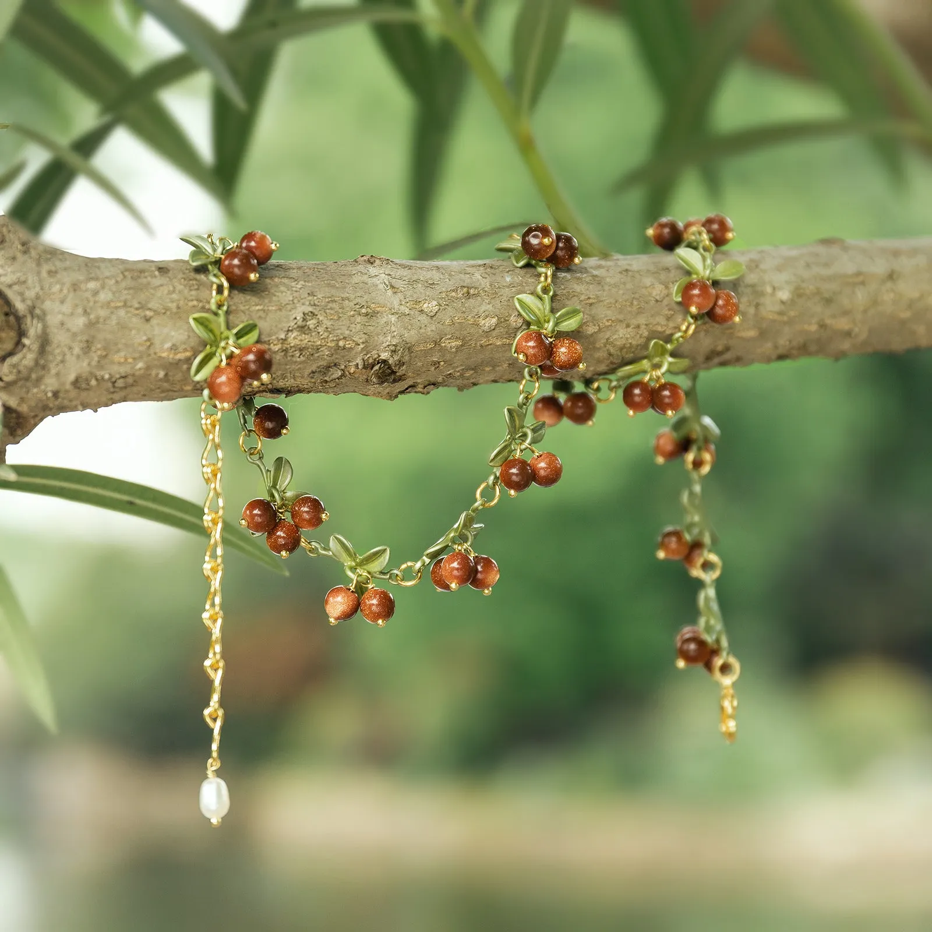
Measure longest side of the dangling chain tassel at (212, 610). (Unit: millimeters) That's around 55 mm.
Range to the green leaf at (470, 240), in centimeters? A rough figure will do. Roughly 24 cm.
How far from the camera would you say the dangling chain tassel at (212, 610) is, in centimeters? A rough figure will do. Estimated at 21 cm.
